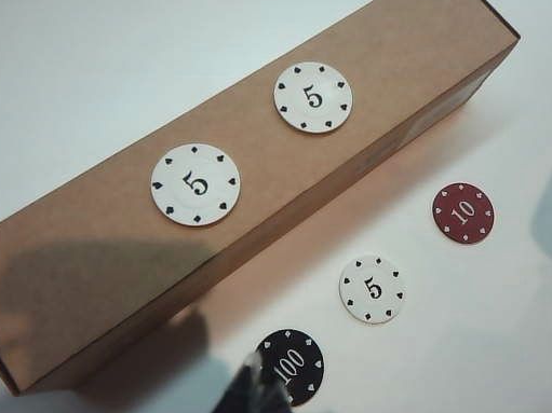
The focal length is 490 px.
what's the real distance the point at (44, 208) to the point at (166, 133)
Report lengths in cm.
6.0
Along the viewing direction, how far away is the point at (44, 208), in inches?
8.4
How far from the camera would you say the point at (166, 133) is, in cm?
22.6
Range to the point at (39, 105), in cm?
29.6
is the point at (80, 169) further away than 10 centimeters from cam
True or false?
true
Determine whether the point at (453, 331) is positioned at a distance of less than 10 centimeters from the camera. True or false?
false
